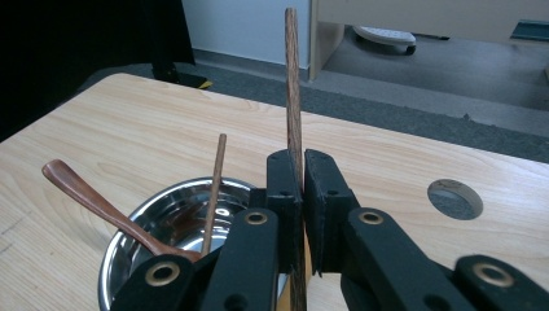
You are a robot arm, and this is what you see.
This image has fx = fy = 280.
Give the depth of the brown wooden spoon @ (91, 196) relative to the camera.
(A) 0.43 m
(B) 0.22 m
B
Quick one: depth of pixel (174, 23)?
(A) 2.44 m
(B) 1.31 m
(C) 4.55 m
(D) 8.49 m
B
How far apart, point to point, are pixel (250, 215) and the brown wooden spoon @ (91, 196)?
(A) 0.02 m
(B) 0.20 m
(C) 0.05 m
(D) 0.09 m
B
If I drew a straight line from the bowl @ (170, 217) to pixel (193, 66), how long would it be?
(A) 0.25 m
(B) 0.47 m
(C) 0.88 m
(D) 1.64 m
D
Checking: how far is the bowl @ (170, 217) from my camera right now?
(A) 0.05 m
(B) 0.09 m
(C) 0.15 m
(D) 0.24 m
D
